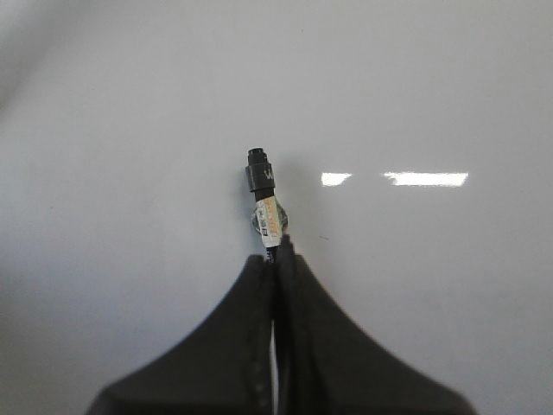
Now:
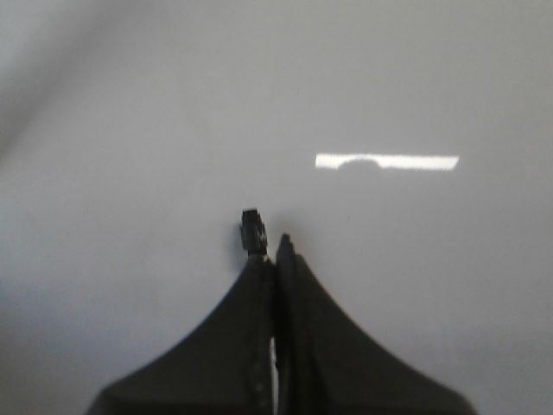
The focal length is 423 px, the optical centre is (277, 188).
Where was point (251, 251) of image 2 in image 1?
[258, 190]
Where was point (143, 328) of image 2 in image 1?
[148, 284]
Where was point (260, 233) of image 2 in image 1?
[267, 172]
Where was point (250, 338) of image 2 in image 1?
on the gripper
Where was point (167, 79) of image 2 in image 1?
[166, 28]
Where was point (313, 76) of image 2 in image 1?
[314, 17]
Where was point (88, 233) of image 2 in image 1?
[89, 187]
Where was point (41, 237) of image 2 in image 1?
[41, 193]
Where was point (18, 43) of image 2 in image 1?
out of view
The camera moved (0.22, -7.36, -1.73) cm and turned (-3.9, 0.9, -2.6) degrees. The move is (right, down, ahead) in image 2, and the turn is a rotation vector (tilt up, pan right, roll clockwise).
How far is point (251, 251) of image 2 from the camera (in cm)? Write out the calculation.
Same point in image 1: (258, 190)
Lens distortion: small
Corrected for the turn = (258, 190) rotated by (3.9, -0.9, 2.6) degrees = (252, 160)
Shift in y = 160 - 251 = -91 px
Pixels from centre = 160 - 188 = -28 px
Depth = (focal length * move down - pixels from centre * move ahead) / shift = (423 * (-7.36) - (-28) * (-1.73)) / (-91) = (-3113.28 - 48.44) / (-91) = -3161.72 / (-91) = 34.7 cm
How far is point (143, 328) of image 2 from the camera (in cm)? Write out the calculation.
Same point in image 1: (148, 284)
Lens distortion: small
Corrected for the turn = (148, 284) rotated by (3.9, -0.9, 2.6) degrees = (139, 249)
Shift in y = 249 - 328 = -79 px
Pixels from centre = 249 - 188 = 61 px
Depth = (focal length * move down - pixels from centre * move ahead) / shift = (423 * (-7.36) - 61 * (-1.73)) / (-79) = (-3113.28 - (-105.53)) / (-79) = -3007.75 / (-79) = 38.1 cm
